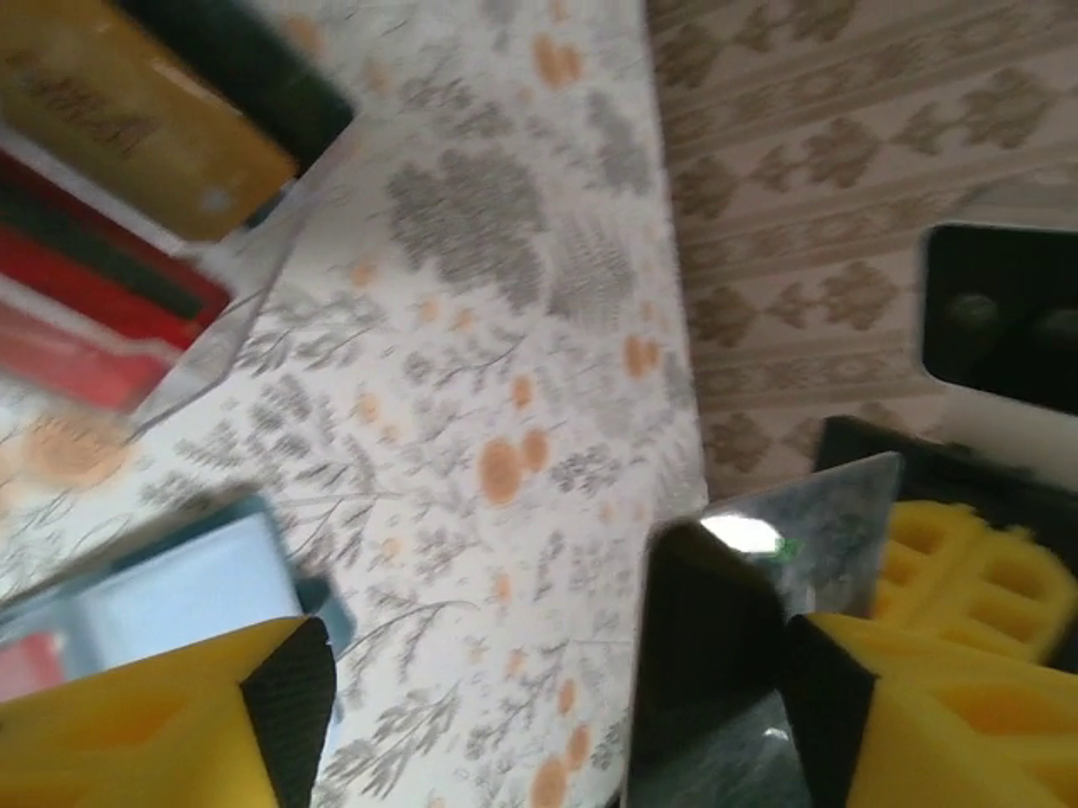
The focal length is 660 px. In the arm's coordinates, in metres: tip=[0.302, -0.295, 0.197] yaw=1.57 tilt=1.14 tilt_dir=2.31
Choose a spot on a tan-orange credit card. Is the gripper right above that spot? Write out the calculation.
Tan-orange credit card: pixel (91, 88)
Where the gripper would land: (557, 645)
Gap right in the picture ≈ -0.019 m
Gap up in the picture ≈ 0.135 m
Picture right, in the arm's axes = (cos(yaw), sin(yaw)) = (cos(1.57), sin(1.57)) = (0.001, 1.000)
Picture up, in the arm's axes = (-sin(yaw), cos(yaw)) = (-1.000, 0.001)
Move = gap right × picture right + gap up × picture up = -0.019 × (0.001, 1.000) + 0.135 × (-1.000, 0.001) = (-0.135, -0.019) m
Target = tip + move = (0.302, -0.295) + (-0.135, -0.019) = (0.167, -0.314) m
Distance to move = √((-0.135)² + (-0.019)²) = 0.136 m
Lined up (within 0.02 m)? 0.136 ≥ 0.02, so no
